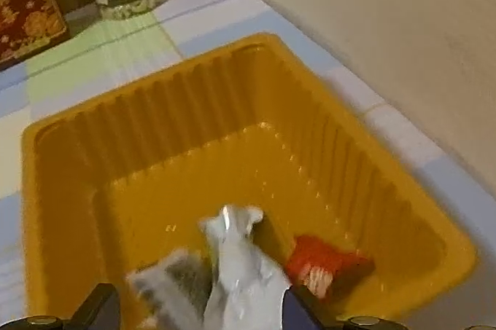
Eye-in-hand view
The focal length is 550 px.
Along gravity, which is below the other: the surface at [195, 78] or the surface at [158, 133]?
surface at [158, 133]
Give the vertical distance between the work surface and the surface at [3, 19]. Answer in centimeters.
6.7
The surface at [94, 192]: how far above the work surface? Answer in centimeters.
0.0
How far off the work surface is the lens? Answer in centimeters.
27.0
